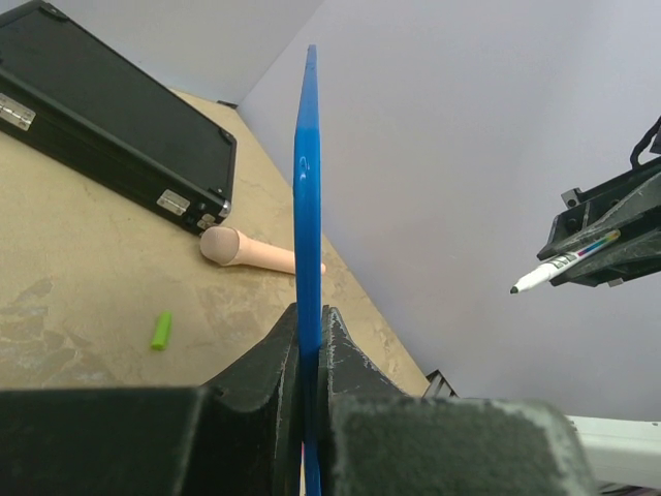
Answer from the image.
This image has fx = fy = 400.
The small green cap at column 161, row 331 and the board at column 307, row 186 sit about 34.7 centimetres from each other.
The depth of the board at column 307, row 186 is 8.9 centimetres.
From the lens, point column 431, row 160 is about 75.5 centimetres away.
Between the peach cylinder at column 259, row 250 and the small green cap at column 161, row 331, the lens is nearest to the small green cap.
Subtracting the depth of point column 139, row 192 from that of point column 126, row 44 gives 17.9 centimetres.
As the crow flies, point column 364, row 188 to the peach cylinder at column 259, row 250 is 34.3 centimetres.
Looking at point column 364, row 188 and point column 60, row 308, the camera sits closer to point column 60, row 308.
